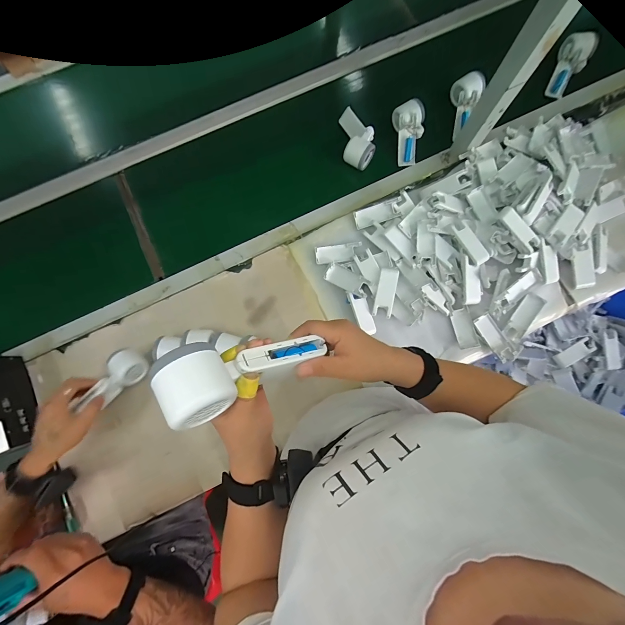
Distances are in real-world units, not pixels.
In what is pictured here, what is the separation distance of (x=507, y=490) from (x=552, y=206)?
0.608 meters

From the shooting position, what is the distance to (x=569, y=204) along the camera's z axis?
22.94 inches

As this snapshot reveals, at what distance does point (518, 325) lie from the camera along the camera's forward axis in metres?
0.610

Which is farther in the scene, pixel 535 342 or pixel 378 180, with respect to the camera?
pixel 535 342

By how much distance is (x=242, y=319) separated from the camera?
648 millimetres

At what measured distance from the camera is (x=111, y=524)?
0.585 metres

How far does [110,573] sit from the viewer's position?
46.2cm

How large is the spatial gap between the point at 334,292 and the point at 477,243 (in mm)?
301

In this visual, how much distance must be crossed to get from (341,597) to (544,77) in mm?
964

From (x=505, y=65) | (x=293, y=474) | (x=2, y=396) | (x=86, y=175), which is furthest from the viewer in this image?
(x=86, y=175)

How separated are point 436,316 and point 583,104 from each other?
55.9 cm

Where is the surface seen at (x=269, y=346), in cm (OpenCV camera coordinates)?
(-4.3, 3.4, 29.7)

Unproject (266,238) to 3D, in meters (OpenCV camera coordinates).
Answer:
(-0.104, -0.170, 0.674)

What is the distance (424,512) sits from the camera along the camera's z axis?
21.5 centimetres

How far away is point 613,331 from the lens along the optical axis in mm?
742

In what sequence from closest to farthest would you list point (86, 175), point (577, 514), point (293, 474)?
1. point (577, 514)
2. point (293, 474)
3. point (86, 175)

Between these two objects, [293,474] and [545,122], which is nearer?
[293,474]

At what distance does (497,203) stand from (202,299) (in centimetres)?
67.5

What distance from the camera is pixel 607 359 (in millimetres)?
726

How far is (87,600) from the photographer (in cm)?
42.6

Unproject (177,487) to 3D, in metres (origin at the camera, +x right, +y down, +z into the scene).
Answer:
(-0.275, 0.356, 0.600)

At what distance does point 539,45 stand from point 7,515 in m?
1.088

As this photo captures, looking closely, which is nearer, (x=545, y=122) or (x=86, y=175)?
(x=545, y=122)
